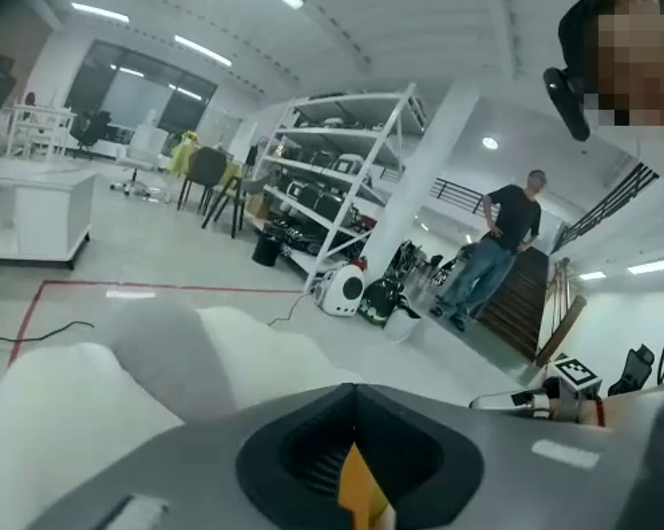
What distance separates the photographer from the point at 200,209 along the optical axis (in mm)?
2516

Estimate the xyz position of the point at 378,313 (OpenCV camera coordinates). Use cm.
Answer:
(37.4, 39.5, 157.4)

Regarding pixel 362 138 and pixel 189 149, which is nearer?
pixel 362 138

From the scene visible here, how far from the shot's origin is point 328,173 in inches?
67.11

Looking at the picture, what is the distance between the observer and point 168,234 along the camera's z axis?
1.485m

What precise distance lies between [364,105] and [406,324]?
2.064 metres

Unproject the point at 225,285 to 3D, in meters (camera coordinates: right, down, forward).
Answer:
(-0.677, 0.120, 1.214)

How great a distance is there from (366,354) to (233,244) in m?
1.589

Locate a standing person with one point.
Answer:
(498, 240)

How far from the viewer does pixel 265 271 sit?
167.3 cm

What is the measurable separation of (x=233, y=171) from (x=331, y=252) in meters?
1.812

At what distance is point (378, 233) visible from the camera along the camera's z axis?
5.901ft

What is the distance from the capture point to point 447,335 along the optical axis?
140.4cm

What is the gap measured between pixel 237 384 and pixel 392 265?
214.4 centimetres

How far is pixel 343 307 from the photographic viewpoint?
1.415m

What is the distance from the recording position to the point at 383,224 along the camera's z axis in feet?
5.835

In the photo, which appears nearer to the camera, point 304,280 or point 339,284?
point 339,284

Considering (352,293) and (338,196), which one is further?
(338,196)
